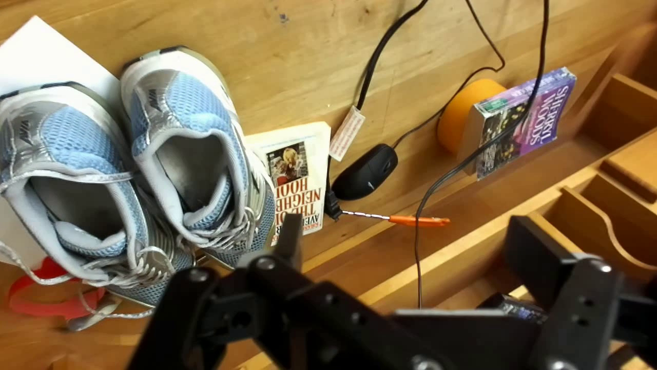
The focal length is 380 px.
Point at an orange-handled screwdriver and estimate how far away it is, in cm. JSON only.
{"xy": [404, 220], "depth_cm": 57.5}
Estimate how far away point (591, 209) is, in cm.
50.0
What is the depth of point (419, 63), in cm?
46.4
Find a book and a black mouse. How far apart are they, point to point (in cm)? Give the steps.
Book: pixel (290, 148), depth ≈ 43.4 cm
Black mouse: pixel (359, 180), depth ≈ 52.1 cm
Difference across the image ≈ 9.3 cm
Depth difference = 52.1 − 43.4 = 8.7 cm
Distance = √(difference across the image² + depth difference²) = √(9.3² + 8.7²) = 12.7 cm
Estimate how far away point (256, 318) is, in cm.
11.6
